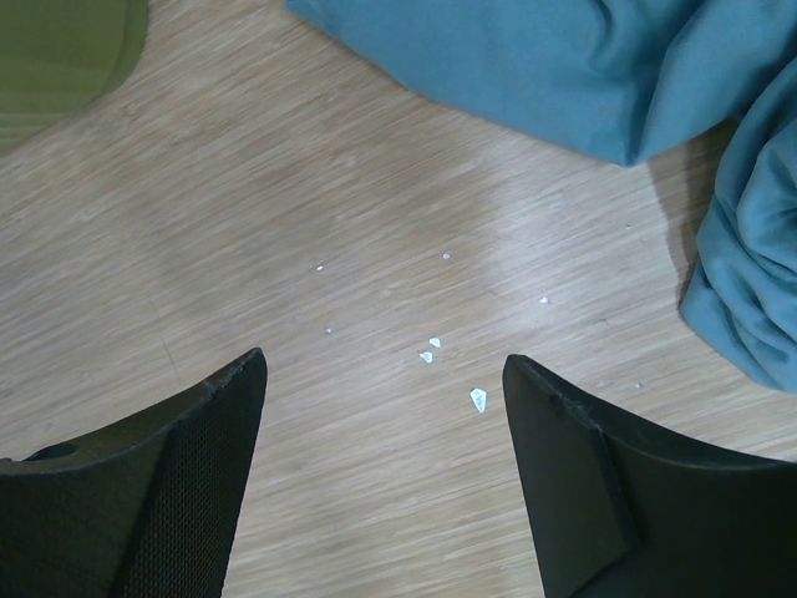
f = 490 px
The cloth at (613,80) - right of the hand or not? Yes.
Relative to the gripper, how far over to the left or right is the small white scrap at (480,398)? Use a full sentence. The arm's lateral step to align the jaws with the small white scrap at (480,398) is 52 millimetres to the right.
Compute the distance along the gripper's forward axis from the finger tips to the small white scrap at (480,398). Use a full sentence. Ignoring sideways offset, the small white scrap at (480,398) is ahead of the fingertips along the tool axis by 61 millimetres.
How far is it, along the gripper's heading, from the fingertips to the cloth at (613,80)? Use a full sentence. Projected onto the approach axis, the distance from the fingertips to the cloth at (613,80) comes to 137 millimetres.
